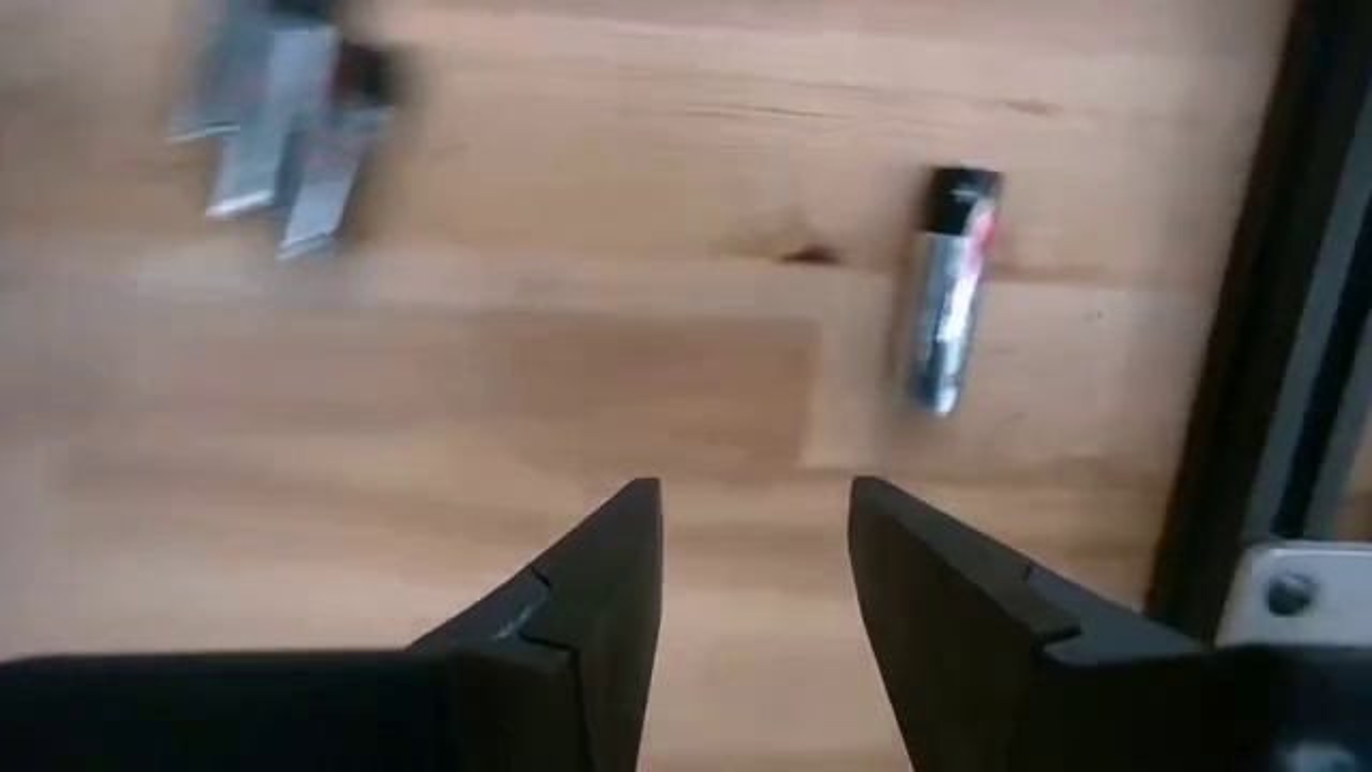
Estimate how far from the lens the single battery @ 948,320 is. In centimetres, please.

14.8 cm.

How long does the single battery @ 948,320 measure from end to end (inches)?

2.0 in.

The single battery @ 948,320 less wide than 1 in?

Yes.

